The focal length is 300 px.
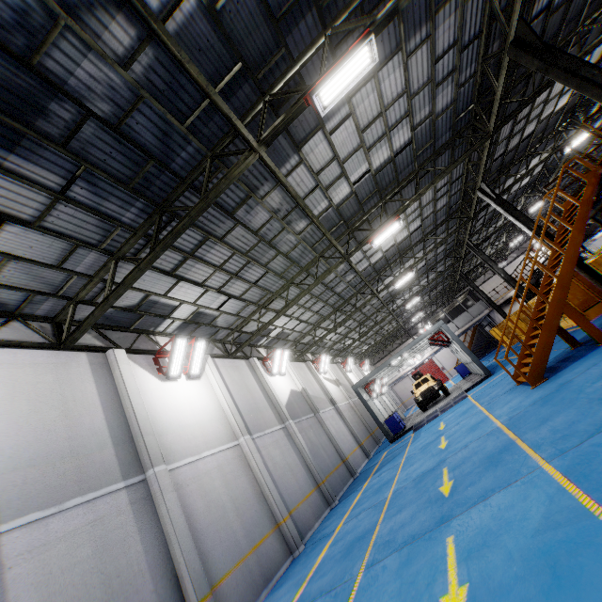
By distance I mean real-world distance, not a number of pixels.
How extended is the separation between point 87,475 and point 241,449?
216 inches

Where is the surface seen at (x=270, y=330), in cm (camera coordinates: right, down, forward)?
(-184, 179, 1816)

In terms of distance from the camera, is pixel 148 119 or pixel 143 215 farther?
pixel 143 215

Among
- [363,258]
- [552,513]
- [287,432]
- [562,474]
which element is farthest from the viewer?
[363,258]

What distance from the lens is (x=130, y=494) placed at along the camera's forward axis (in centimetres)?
725

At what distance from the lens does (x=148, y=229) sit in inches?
317

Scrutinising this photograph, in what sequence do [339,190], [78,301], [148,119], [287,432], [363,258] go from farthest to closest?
[363,258] → [287,432] → [339,190] → [78,301] → [148,119]

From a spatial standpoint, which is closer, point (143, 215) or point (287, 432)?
point (143, 215)

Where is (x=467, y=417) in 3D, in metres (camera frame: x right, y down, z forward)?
(6.87, 4.81, 12.46)

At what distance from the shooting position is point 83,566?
574 centimetres

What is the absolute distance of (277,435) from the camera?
13898 millimetres

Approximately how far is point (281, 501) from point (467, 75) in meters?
16.4

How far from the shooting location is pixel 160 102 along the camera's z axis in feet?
20.2

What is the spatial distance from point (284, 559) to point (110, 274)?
10.1 metres

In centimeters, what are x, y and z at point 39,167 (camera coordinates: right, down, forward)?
(-513, -261, 589)

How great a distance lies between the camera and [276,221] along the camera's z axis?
10883 mm

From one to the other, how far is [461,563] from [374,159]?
11385 millimetres

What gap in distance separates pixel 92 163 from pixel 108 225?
5.40ft

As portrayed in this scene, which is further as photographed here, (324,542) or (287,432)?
(287,432)

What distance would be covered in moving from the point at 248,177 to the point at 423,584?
9.39 m

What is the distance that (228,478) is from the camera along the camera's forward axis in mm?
9914

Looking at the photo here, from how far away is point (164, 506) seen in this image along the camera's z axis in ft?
24.5

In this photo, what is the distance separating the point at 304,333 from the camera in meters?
21.7
